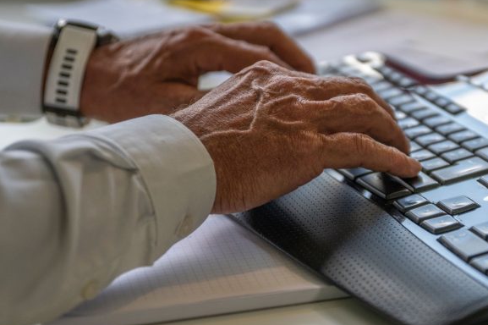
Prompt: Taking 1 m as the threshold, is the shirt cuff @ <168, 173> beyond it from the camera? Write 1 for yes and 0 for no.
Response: 0

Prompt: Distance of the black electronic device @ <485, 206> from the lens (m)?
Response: ~0.819 m

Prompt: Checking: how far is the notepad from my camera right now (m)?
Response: ~0.784 m

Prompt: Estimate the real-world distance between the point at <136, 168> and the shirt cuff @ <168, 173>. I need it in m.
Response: ~0.018 m

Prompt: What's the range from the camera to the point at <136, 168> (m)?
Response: ~0.775 m

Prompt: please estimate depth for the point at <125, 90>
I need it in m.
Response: ~1.026 m

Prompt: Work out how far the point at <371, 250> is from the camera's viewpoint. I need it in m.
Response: ~0.794 m

